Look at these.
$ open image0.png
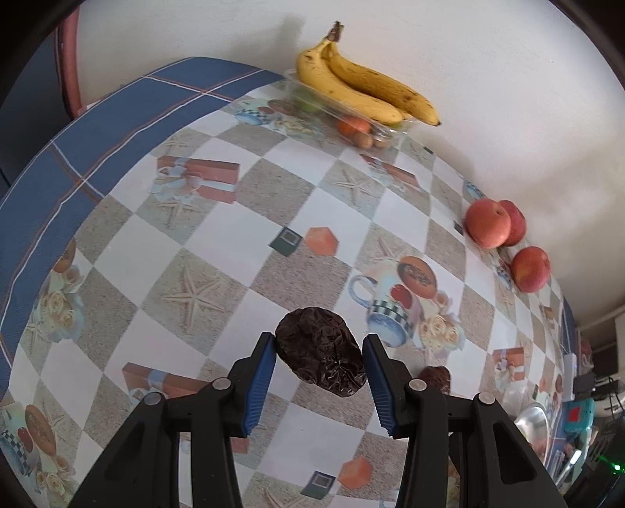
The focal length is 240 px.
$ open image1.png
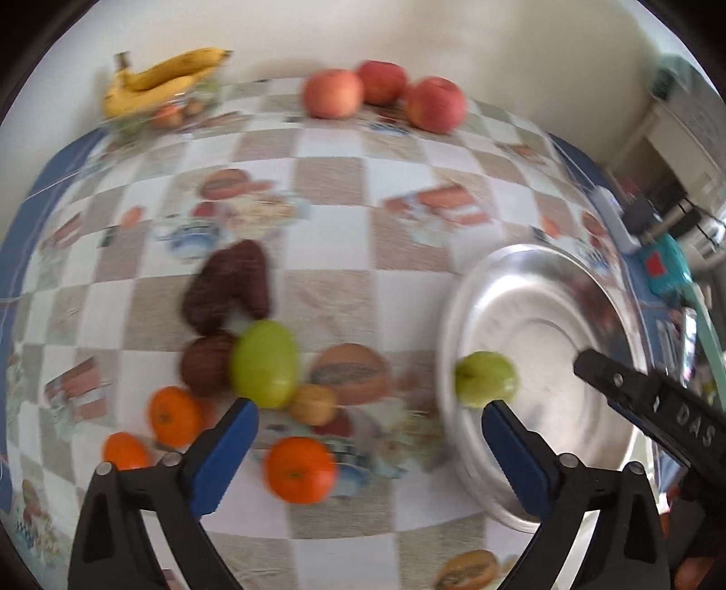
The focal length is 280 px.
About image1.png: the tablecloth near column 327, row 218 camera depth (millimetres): 205
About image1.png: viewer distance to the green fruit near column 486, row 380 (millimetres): 146
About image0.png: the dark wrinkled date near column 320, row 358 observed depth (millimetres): 98
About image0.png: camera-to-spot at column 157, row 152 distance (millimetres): 187
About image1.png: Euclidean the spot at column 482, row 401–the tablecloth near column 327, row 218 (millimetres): 170
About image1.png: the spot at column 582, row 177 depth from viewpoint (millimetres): 332
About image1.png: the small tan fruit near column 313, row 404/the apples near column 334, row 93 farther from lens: apples
